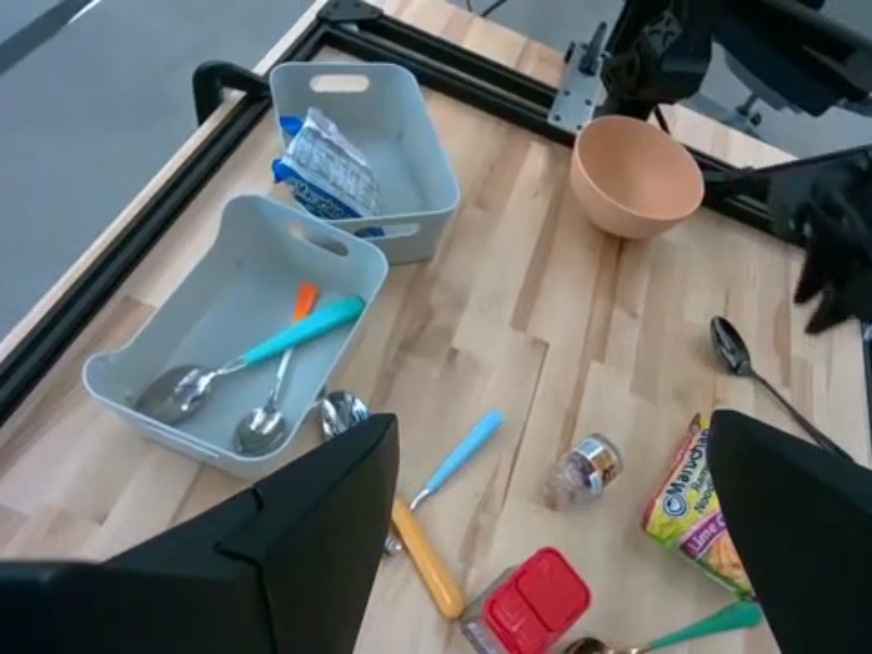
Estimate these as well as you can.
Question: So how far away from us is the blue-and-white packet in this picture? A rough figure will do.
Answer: 497mm

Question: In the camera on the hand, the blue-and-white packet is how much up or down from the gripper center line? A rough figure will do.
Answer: Up by 17mm

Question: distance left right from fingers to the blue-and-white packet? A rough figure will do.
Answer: Left by 161mm

